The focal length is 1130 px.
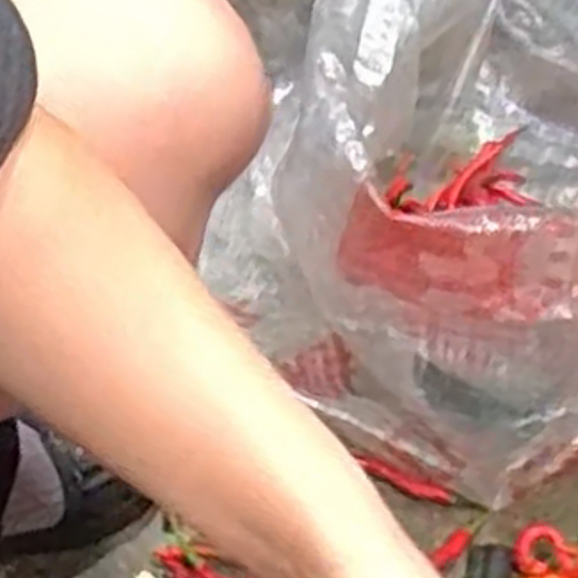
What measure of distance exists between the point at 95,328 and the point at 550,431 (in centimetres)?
44.5

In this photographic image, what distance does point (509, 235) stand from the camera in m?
0.638

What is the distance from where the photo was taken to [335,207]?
668mm

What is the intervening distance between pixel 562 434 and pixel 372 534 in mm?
405

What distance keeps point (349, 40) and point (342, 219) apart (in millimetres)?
137

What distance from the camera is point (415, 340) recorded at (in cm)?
73.2

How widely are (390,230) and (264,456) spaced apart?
12.21 inches

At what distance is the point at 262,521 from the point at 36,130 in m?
0.146

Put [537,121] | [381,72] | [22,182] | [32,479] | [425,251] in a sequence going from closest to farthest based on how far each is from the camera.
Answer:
[22,182] → [425,251] → [32,479] → [381,72] → [537,121]

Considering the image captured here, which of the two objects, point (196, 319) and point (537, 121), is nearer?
point (196, 319)

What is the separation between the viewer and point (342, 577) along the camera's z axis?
0.350 metres

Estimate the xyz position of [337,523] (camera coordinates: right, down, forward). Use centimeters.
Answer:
(1.5, 7.4, 35.5)

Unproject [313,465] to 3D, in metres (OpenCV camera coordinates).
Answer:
(0.008, 0.057, 0.361)

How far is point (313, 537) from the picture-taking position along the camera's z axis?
354 millimetres

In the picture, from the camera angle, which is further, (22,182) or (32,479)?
(32,479)

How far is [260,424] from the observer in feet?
1.180

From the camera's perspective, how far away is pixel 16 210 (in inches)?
13.86

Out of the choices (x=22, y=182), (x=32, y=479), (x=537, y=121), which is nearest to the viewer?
(x=22, y=182)

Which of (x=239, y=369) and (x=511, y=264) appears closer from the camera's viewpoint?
(x=239, y=369)

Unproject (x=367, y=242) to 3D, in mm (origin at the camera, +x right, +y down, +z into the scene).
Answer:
(46, -27, 665)

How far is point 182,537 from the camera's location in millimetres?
746

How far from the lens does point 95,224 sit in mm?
362
